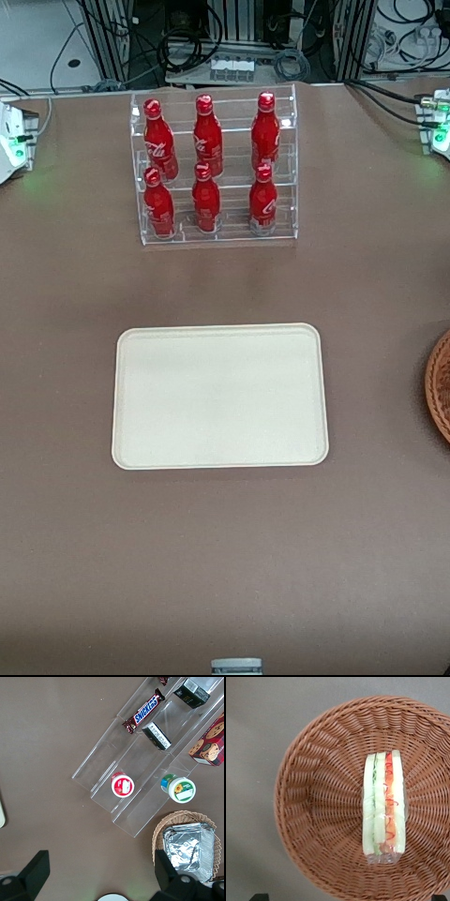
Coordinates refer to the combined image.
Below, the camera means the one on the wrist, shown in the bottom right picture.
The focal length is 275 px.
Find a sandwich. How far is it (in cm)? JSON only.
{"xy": [383, 807], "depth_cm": 32.4}
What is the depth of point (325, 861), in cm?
41.8
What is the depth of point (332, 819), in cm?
41.9
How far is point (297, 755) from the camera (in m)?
0.368
